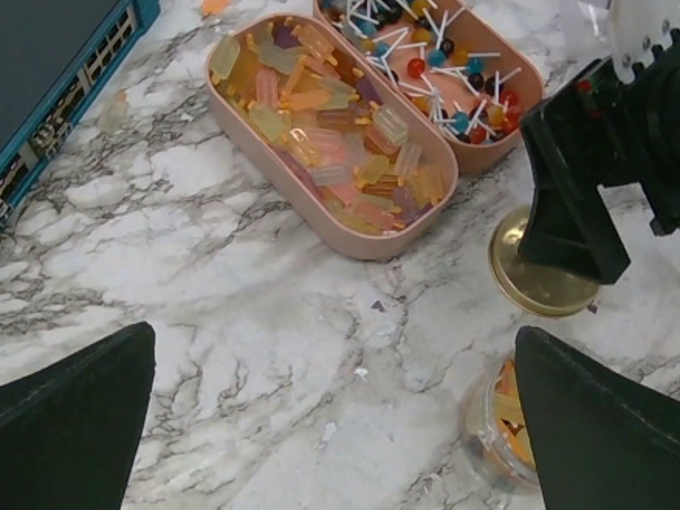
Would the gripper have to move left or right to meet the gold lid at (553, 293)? To grasp the gold lid at (553, 293), the jaws have to slide right.
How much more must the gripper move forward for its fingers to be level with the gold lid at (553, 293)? The forward distance from the fingertips along the gripper's pointing direction to the gold lid at (553, 293) is 17.0 centimeters.
